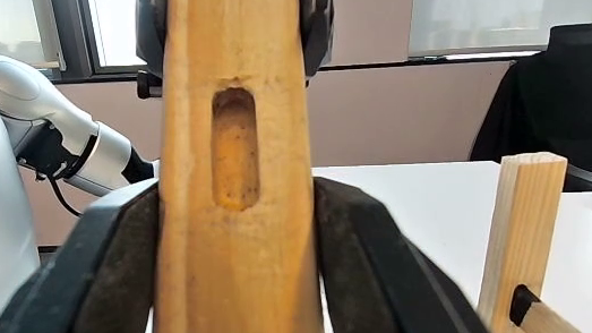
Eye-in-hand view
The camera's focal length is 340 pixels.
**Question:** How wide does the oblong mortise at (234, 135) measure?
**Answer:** 0.5 inches

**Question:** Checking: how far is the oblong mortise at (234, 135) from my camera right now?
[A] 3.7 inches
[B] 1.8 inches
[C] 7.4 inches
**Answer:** [A]

